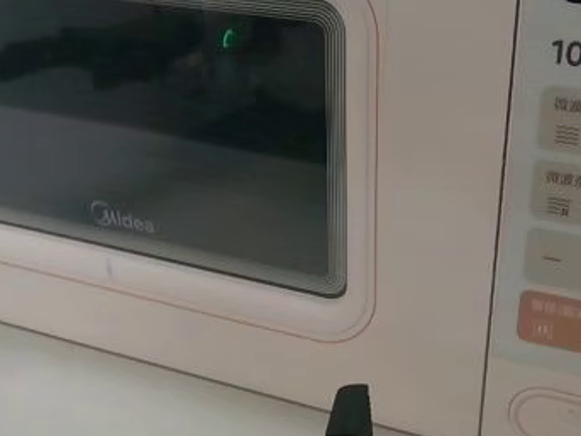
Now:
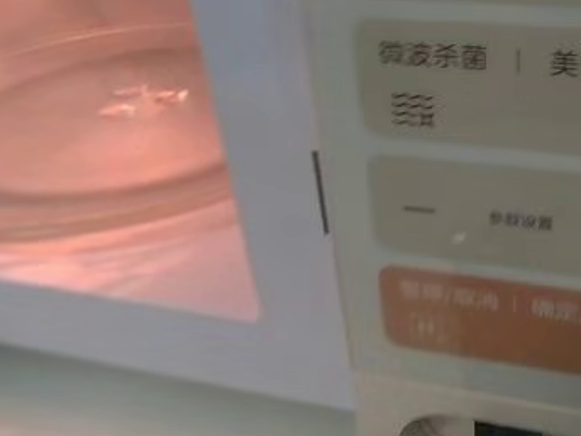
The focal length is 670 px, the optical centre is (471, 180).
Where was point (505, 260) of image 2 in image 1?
out of view
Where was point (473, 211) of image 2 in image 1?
out of view
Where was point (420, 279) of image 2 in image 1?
[544, 299]
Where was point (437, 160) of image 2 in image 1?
[567, 233]
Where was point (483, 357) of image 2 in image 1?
[573, 349]
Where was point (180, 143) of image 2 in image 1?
hidden
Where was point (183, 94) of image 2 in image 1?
hidden
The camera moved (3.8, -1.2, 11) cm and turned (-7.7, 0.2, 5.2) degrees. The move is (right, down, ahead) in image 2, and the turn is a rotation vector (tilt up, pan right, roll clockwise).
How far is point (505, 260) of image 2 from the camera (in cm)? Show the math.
In image 1: out of view, so can't triangulate
Estimated depth ≈ 12.7 cm
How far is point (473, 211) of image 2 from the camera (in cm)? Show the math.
In image 1: out of view, so can't triangulate
Estimated depth ≈ 12.4 cm
